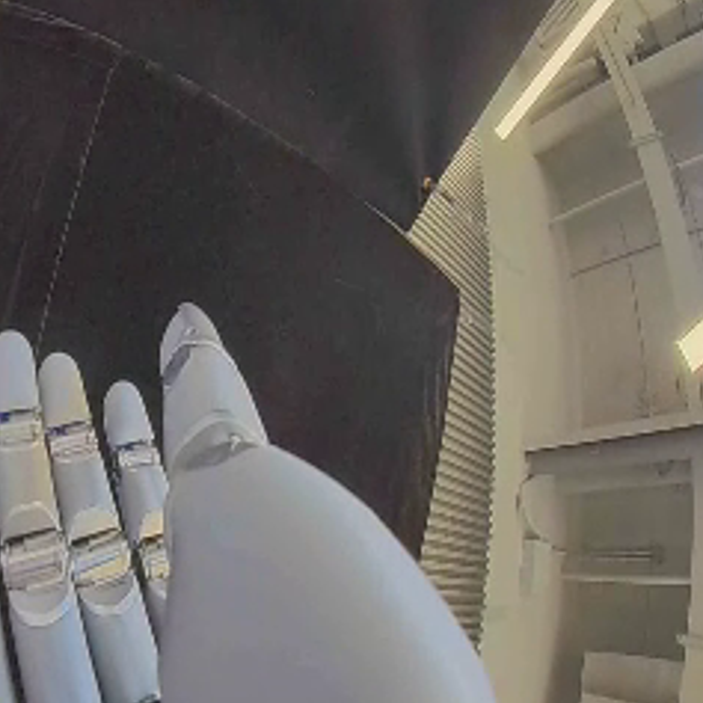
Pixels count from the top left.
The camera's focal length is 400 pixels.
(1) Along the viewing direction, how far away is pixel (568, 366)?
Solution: 2596 millimetres
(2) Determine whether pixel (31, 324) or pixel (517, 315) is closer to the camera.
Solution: pixel (31, 324)
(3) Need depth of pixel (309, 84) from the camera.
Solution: 906 millimetres
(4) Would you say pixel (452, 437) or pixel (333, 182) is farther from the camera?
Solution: pixel (452, 437)
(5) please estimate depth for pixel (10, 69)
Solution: 547 millimetres
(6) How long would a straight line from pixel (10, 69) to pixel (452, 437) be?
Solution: 1550 millimetres
